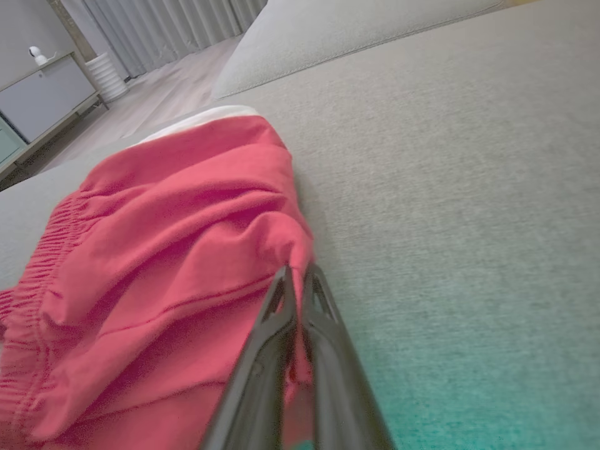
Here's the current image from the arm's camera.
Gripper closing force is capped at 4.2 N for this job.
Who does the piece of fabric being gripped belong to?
The photo can't tell
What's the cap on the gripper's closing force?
4.2 N
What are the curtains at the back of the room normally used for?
Covering a window
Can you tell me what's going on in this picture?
A gripper is pinching a reddish-pink cloth with a gathered edge that lies on a grey upholstered surface, with a cabinet and curtains in the background.
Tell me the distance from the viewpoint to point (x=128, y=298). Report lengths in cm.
Around 11.9 centimetres.
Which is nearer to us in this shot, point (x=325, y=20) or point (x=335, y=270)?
That would be point (x=335, y=270).
